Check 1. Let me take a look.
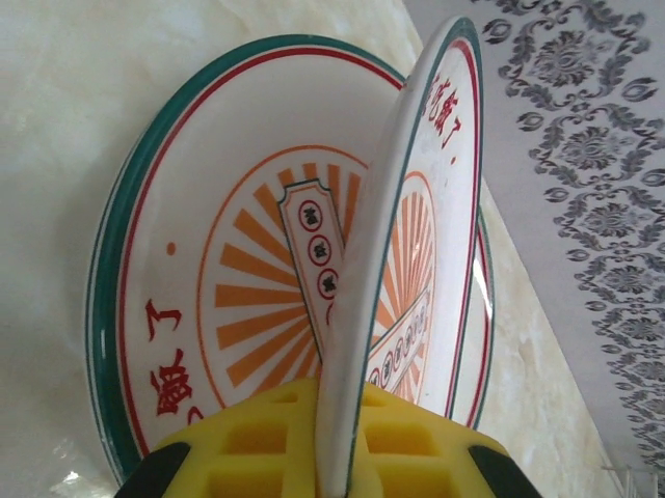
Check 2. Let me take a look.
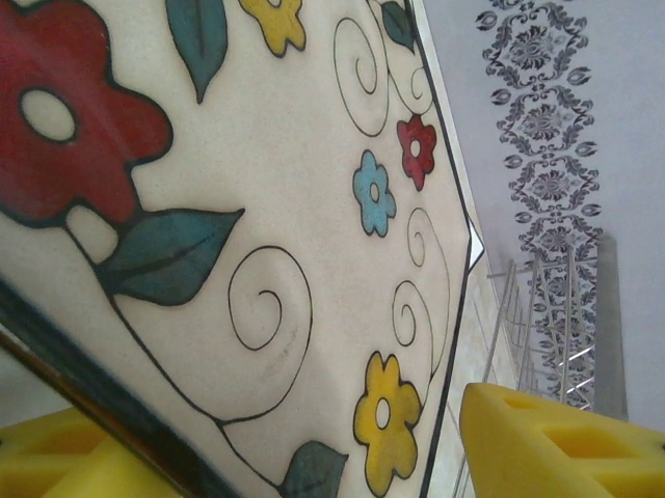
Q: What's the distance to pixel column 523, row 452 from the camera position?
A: That's 66 millimeters.
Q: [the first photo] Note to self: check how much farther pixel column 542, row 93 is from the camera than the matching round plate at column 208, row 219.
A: Around 114 millimeters deeper.
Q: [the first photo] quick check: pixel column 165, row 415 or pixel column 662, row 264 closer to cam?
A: Pixel column 165, row 415 is the nearer one.
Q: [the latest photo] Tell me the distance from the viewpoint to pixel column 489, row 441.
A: I'd say 79 millimeters.
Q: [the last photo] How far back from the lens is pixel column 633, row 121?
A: The camera is 305 millimeters from pixel column 633, row 121.
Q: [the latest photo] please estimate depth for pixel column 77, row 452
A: I'd say 71 millimeters.
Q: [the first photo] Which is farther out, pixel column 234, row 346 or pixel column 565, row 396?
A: My answer is pixel column 565, row 396.
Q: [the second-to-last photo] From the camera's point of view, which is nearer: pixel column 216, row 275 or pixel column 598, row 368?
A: Pretty sure it's pixel column 216, row 275.
